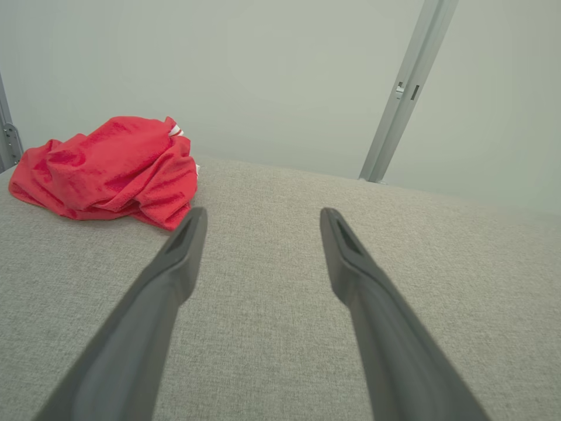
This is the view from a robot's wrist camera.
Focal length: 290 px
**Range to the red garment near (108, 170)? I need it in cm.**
About 24.8 cm

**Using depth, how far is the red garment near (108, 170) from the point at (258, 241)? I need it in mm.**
About 159 mm

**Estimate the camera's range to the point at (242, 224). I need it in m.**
About 0.308 m

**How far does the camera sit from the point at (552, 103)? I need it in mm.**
About 738 mm

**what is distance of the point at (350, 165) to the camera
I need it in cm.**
About 80.2 cm

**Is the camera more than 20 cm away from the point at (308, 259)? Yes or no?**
Yes

